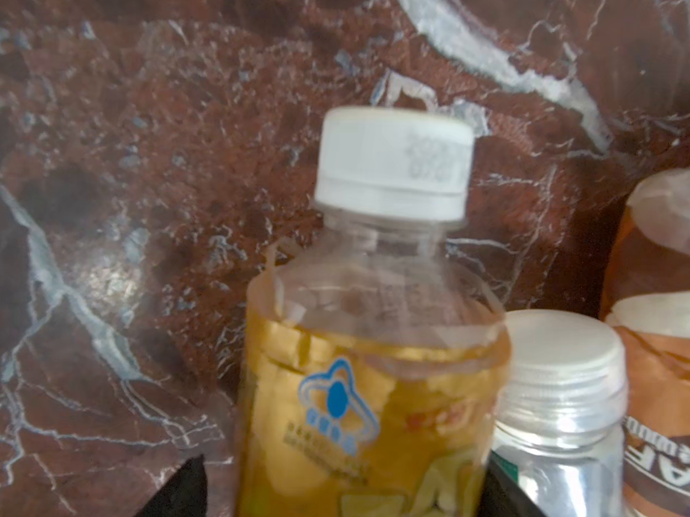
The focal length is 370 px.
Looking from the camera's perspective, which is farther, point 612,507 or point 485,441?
point 612,507

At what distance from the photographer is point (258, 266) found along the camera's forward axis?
0.104 m

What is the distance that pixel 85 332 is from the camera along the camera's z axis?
0.318 ft

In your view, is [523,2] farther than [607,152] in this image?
No

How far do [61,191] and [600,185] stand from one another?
158 mm

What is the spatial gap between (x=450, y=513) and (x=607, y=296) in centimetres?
8.0

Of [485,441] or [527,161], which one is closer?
[485,441]

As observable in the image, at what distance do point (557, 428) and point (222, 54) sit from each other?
12.6cm

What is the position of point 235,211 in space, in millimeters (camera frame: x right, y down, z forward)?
(-29, -12, 99)

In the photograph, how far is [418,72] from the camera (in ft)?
0.333

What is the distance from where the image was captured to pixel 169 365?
0.105 m

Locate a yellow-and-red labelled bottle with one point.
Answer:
[361,398]

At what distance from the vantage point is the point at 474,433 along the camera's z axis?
6.9 cm

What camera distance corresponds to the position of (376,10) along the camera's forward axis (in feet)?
0.310

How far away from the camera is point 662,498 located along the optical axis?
115mm

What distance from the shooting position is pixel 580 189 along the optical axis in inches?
4.95

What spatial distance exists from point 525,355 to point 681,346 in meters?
0.035

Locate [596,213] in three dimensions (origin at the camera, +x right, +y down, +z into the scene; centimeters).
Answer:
(8.6, -1.4, 13.0)
